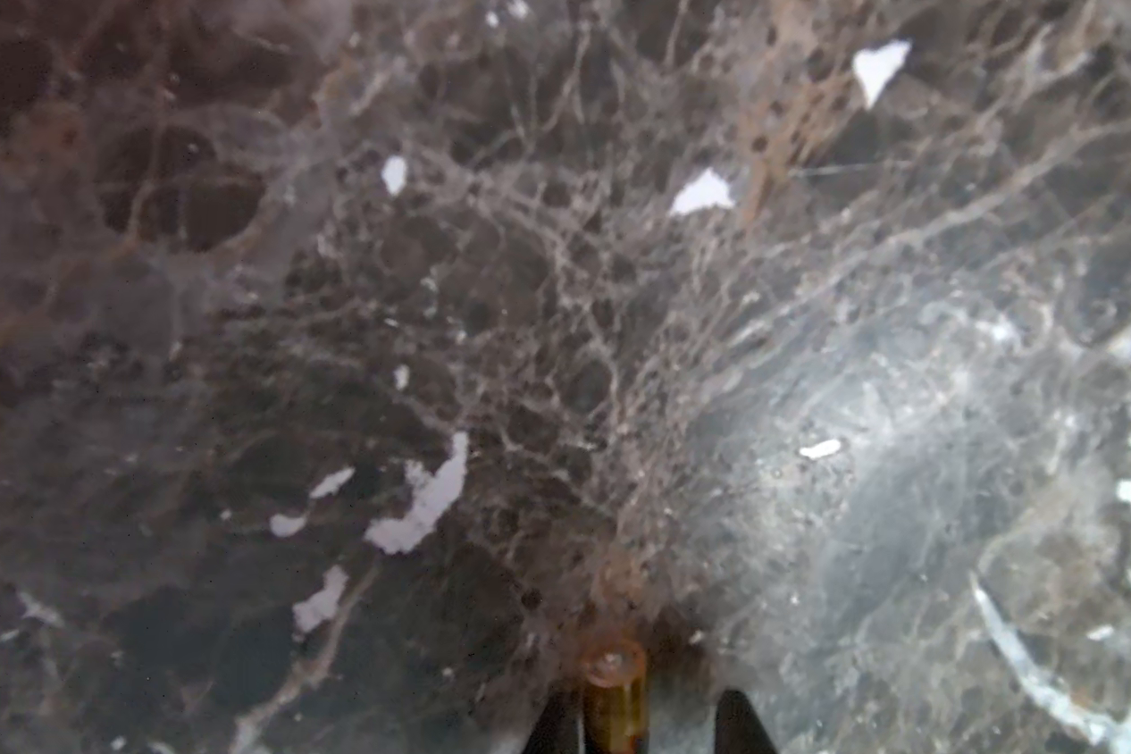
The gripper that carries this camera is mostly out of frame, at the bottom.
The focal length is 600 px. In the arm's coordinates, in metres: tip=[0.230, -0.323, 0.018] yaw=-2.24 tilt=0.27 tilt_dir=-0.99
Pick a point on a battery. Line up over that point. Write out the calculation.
Battery: pixel (614, 698)
Going straight down, the gripper lands at: (634, 721)
Error right in the picture ≈ -0.003 m
Error up in the picture ≈ 0.004 m
Picture right, in the arm's axes = (cos(yaw), sin(yaw)) = (cos(-2.24), sin(-2.24)) = (-0.620, -0.784)
Picture up, in the arm's axes = (-sin(yaw), cos(yaw)) = (0.784, -0.620)
Move = error right × picture right + error up × picture up = -0.003 × (-0.620, -0.784) + 0.004 × (0.784, -0.620) = (0.005, 0.000) m
Target = tip + move = (0.230, -0.323) + (0.005, 0.000) = (0.235, -0.323) m
Length of the move = √(0.005² + 0.000²) = 0.005 m
Lined up to begin with (within 0.02 m)? 0.005 < 0.02, so yes
